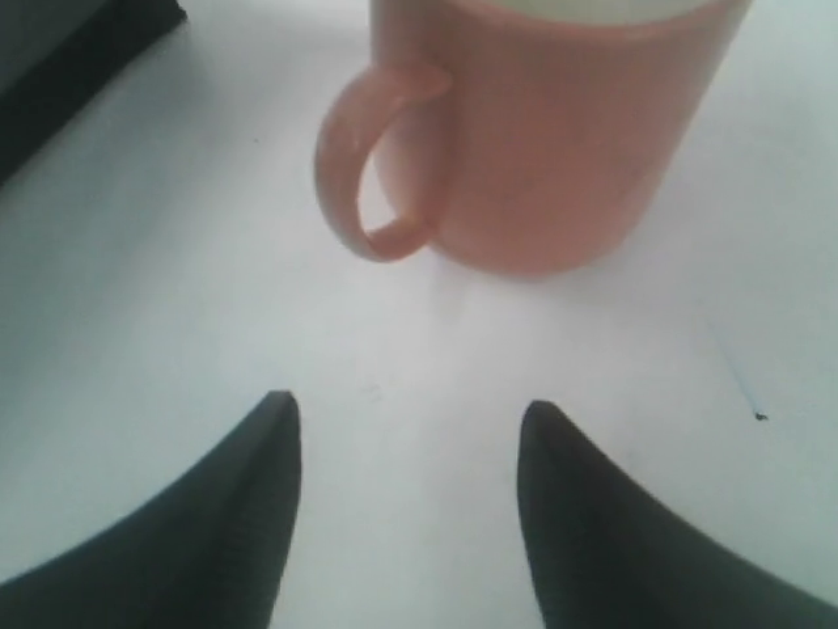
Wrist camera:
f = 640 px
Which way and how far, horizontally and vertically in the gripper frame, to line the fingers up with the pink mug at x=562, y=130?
Right: 2.9 centimetres / up: 5.7 centimetres.
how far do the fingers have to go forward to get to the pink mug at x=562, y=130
3.8 centimetres.
